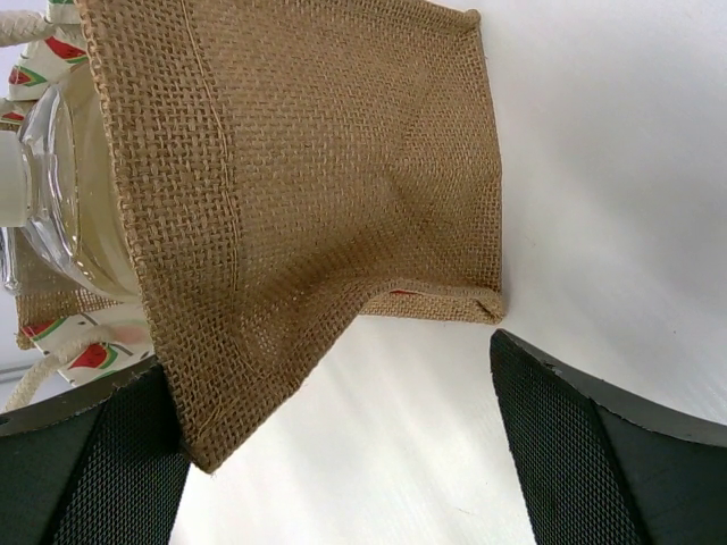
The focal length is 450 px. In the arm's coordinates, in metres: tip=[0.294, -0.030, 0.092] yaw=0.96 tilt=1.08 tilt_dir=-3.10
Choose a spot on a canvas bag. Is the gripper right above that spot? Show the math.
Canvas bag: pixel (303, 144)
Where the gripper would land: (481, 311)
Gap right in the picture ≈ 0.005 m (as if seen from straight overhead; perspective puts the point's pixel left of the landing spot)
Gap up in the picture ≈ 0.059 m
Picture right, in the arm's axes = (cos(yaw), sin(yaw)) = (cos(0.96), sin(0.96)) = (0.574, 0.819)
Picture up, in the arm's axes = (-sin(yaw), cos(yaw)) = (-0.819, 0.574)
Move = gap right × picture right + gap up × picture up = 0.005 × (0.574, 0.819) + 0.059 × (-0.819, 0.574) = (-0.045, 0.038) m
Target = tip + move = (0.294, -0.030) + (-0.045, 0.038) = (0.249, 0.008) m
Length of the move = √((-0.045)² + 0.038²) = 0.059 m
Lined up (within 0.02 m)? 0.059 ≥ 0.02, so no
